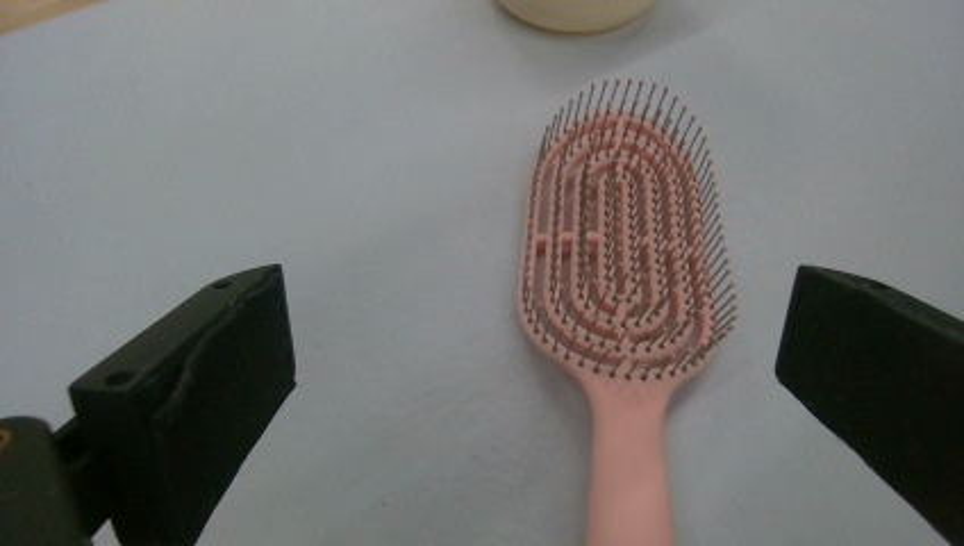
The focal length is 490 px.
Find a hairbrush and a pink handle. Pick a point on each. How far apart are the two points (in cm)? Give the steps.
Hairbrush: pixel (628, 296), depth ≈ 17.1 cm
Pink handle: pixel (630, 513), depth ≈ 13.0 cm
Difference across the image ≈ 5.6 cm
Depth difference = 17.1 - 13.0 = 4.1 cm
Distance = √(difference across the image² + depth difference²) = √(5.6² + 4.1²) = 6.9 cm
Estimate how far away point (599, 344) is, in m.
0.16
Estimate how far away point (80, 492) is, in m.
0.05
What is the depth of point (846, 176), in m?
0.21
